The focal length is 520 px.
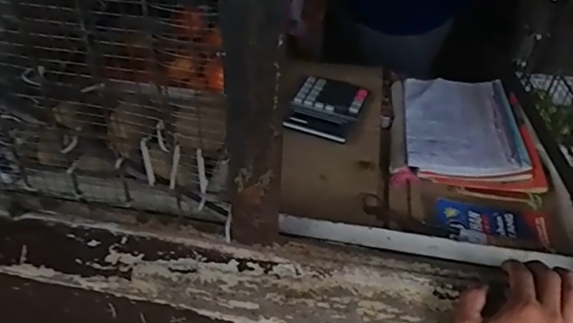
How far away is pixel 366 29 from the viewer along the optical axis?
1.392 metres

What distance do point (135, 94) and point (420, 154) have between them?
435 mm

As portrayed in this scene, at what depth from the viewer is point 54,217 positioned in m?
0.555

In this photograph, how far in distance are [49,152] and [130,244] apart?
0.121 metres

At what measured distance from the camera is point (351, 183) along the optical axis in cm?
70.5

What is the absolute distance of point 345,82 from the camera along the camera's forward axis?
85.2cm

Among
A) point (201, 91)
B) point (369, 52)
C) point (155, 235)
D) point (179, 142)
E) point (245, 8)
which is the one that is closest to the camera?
point (245, 8)

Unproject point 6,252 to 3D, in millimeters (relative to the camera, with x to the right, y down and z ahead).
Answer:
(-278, 91, 521)

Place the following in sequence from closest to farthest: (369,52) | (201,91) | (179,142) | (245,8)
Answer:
1. (245,8)
2. (201,91)
3. (179,142)
4. (369,52)

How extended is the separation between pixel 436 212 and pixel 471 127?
0.554ft

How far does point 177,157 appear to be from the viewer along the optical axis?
0.483m

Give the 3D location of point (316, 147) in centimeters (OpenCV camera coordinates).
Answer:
(4.2, -1.9, 73.7)

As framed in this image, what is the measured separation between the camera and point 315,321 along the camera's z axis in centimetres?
49.6

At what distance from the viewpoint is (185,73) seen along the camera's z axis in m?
0.416

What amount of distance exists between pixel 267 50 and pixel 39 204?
0.323 meters

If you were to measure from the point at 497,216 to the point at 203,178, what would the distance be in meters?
0.400

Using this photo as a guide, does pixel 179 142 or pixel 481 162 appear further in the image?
pixel 481 162

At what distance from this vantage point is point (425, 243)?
0.573 m

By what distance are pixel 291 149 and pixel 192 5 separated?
0.382 meters

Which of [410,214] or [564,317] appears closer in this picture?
[564,317]

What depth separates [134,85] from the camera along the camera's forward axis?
1.421 ft

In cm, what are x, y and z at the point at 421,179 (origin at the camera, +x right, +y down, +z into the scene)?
(19.0, 2.5, 73.8)

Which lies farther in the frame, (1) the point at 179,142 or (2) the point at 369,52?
(2) the point at 369,52
